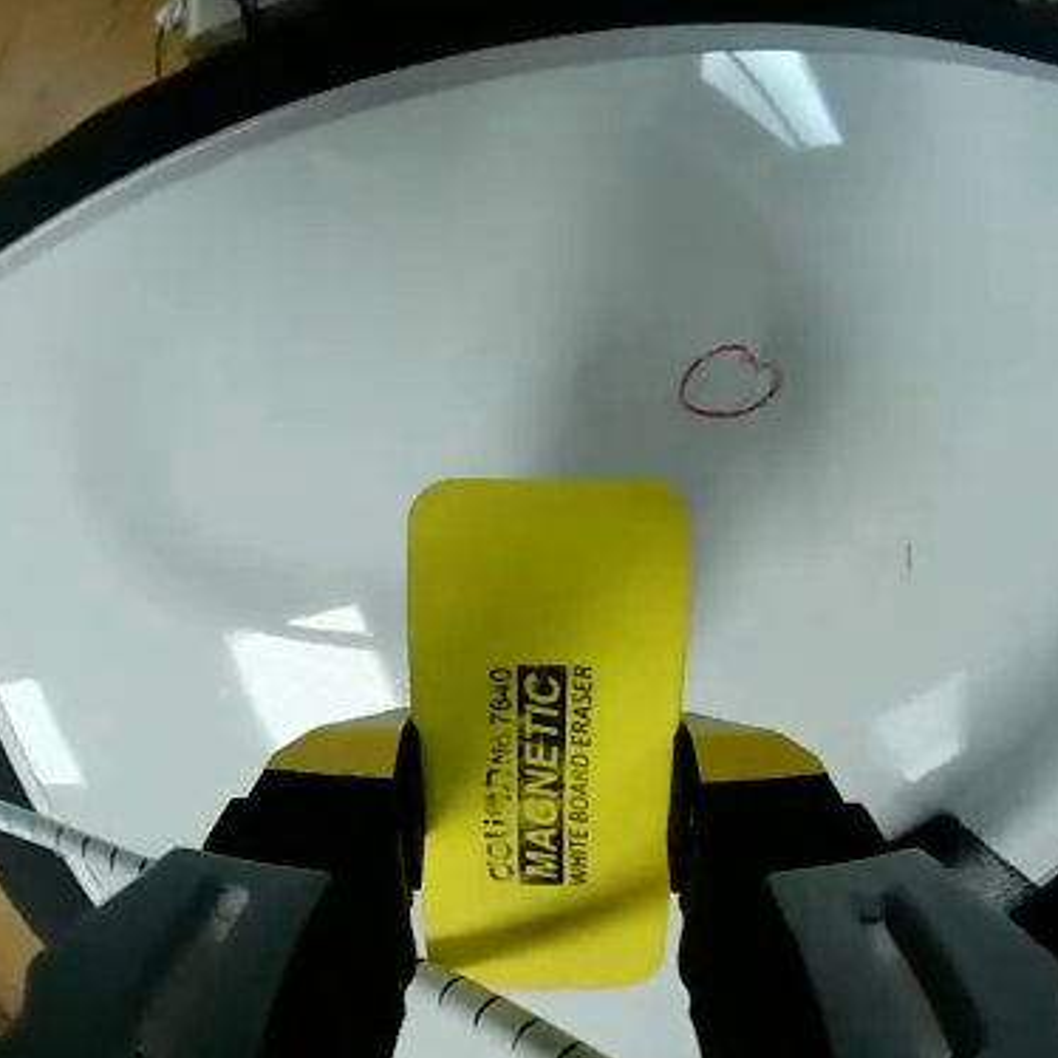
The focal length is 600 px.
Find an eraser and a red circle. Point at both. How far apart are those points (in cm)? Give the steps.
Eraser: at (547, 719), depth: about 8.8 cm
Red circle: at (728, 377), depth: about 21.0 cm
Difference in the image plane: about 9.8 cm
Depth difference = 21.0 - 8.8 = 12.2 cm
Distance = sqrt(difference in the image plane^2 + depth difference^2) = sqrt(9.8^2 + 12.2^2) = 15.6 cm
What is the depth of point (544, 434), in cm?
20.5
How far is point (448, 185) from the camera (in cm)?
20.0
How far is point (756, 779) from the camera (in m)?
0.074
